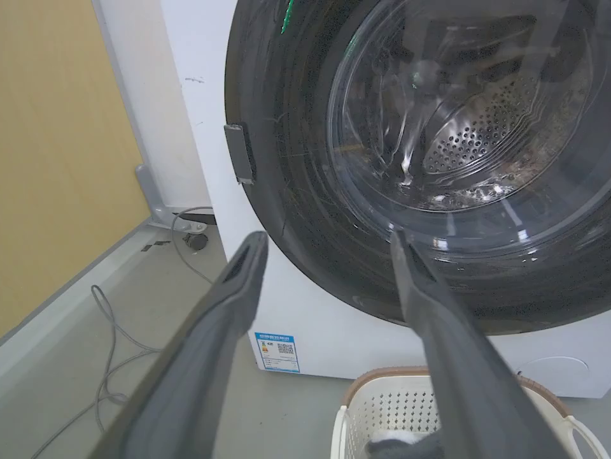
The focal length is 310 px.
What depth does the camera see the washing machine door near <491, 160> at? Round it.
around 34 centimetres

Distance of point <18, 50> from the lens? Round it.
around 65 centimetres

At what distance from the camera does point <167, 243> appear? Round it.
around 107 centimetres

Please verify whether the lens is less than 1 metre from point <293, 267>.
yes

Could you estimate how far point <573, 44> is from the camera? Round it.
around 26 centimetres

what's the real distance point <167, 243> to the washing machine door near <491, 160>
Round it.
around 100 centimetres

